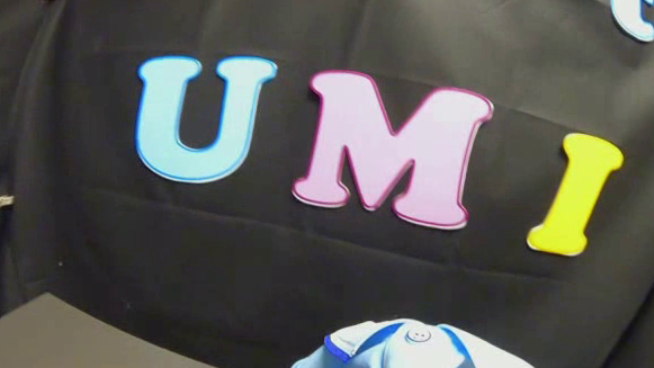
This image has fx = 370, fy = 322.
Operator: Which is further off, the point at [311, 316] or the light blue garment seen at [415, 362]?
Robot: point at [311, 316]
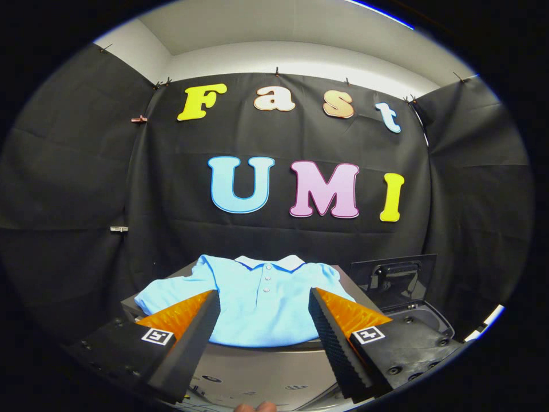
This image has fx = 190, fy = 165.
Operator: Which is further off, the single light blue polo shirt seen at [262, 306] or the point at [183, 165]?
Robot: point at [183, 165]
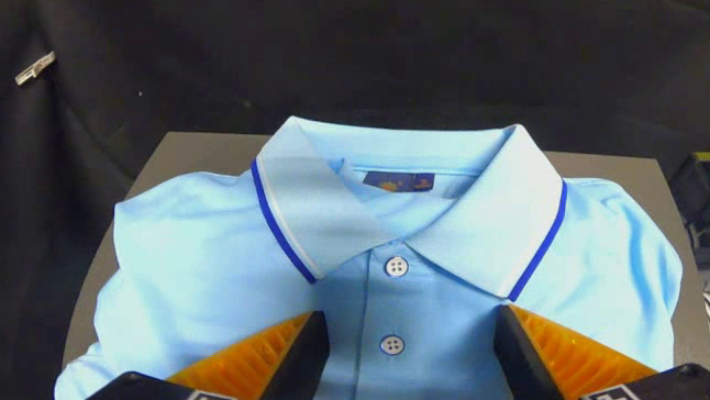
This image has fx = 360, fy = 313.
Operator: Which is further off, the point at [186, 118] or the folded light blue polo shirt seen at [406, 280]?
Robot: point at [186, 118]
